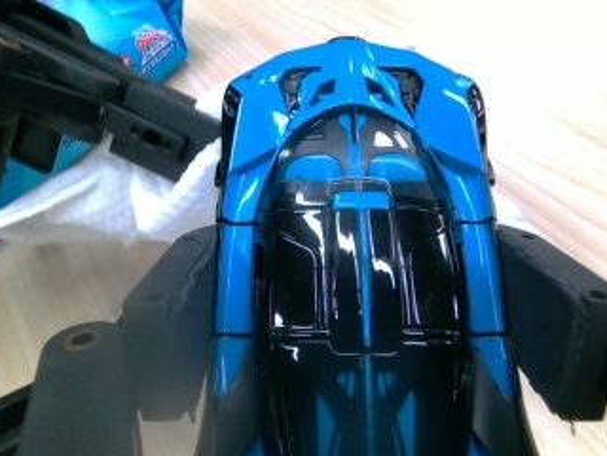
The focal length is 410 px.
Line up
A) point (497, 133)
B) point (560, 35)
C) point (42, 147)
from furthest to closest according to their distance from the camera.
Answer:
point (560, 35)
point (497, 133)
point (42, 147)

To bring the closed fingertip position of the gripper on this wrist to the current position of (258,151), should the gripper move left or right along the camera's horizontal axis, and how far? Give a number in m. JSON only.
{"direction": "left", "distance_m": 0.022}

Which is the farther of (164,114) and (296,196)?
(164,114)

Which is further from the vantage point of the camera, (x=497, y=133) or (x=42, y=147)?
(x=497, y=133)

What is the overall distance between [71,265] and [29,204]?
0.289 feet

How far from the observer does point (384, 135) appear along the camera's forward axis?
8.5 cm

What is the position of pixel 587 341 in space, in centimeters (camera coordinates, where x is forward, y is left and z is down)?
(6.2, -4.4, 1.8)

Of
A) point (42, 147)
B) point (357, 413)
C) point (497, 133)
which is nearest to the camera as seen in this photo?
point (357, 413)

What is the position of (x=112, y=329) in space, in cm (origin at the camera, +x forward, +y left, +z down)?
(6.1, 2.8, 1.5)

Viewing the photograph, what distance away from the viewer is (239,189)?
0.085 metres

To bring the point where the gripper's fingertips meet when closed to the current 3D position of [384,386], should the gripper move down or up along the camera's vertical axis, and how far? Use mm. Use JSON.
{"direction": "down", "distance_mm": 18}

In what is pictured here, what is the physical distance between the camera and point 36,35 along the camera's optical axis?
0.456 feet

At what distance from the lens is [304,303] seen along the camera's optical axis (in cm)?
7.0

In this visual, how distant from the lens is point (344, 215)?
73 millimetres

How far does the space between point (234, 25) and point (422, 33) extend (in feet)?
0.468

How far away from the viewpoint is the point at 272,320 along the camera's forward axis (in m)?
0.071

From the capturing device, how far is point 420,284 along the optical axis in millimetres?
70

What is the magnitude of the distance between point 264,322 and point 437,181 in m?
0.043

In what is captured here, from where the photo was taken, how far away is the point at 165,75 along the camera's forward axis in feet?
0.936

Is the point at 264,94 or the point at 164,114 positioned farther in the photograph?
the point at 164,114

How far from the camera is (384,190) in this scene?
0.075 m

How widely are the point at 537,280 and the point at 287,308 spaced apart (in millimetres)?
44

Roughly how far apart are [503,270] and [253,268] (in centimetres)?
4.9

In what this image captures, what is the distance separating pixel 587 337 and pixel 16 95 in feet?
0.442

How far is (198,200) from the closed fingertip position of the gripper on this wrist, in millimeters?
51

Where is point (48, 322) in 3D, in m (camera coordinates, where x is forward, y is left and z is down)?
(0.200, 0.122, 0.045)

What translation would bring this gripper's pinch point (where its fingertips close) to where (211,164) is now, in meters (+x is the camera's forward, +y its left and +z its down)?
(0.014, 0.040, -0.026)
